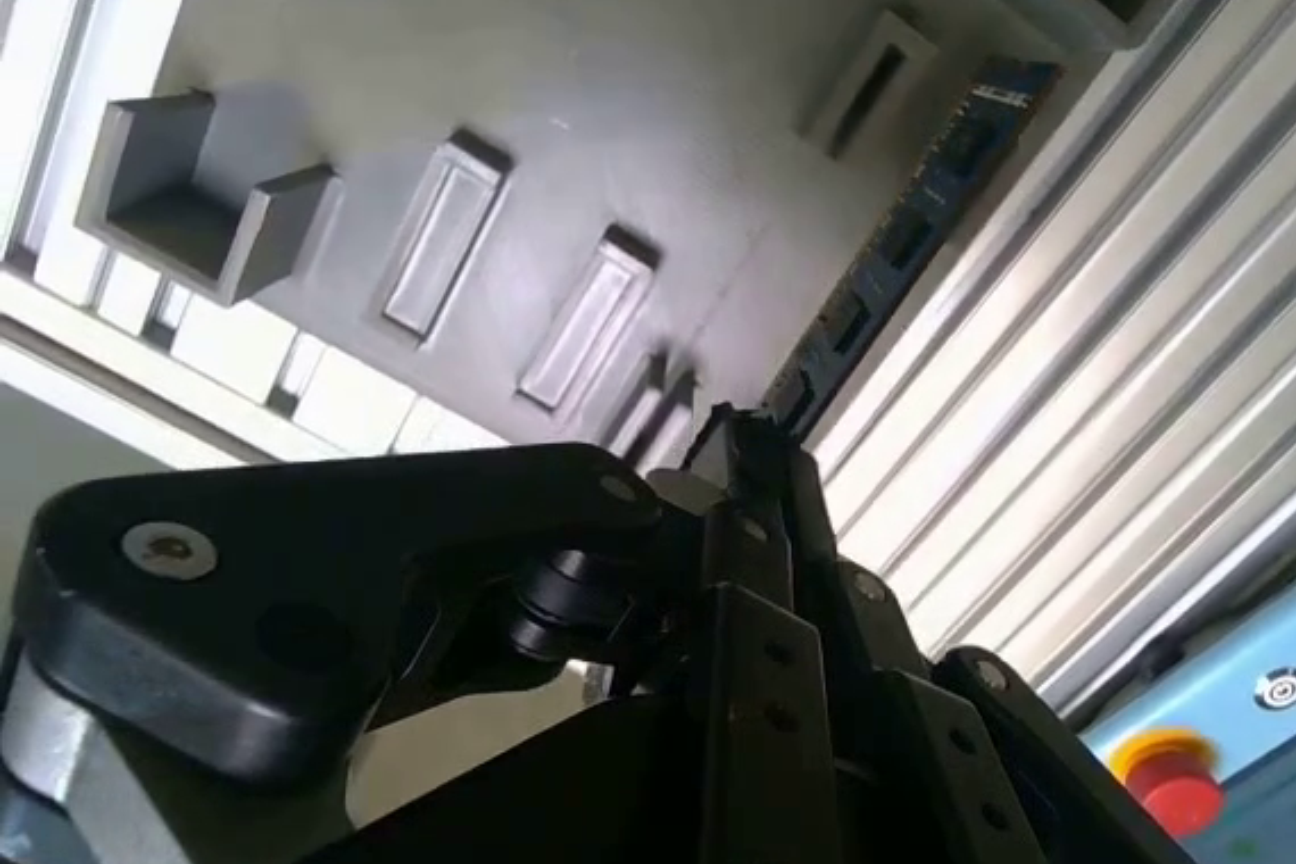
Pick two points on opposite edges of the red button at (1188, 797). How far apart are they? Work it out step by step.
Actual size: about 2.9 cm
Opposite edges: (1149, 755), (1210, 822)
Size in the image = sqrt((1210 - 1149)^2 + (822 - 755)^2) = 91 px
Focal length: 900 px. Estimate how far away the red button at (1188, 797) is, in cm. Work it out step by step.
Depth = focal length * actual size / size in the image = 900 * 2.9 / 91 = 28.7 cm
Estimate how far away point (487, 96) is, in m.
0.235
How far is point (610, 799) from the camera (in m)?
0.075
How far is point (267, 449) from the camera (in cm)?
29.3
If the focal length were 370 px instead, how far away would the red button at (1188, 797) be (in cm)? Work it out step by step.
Depth = focal length * actual size / size in the image = 370 * 2.9 / 91 = 11.8 cm
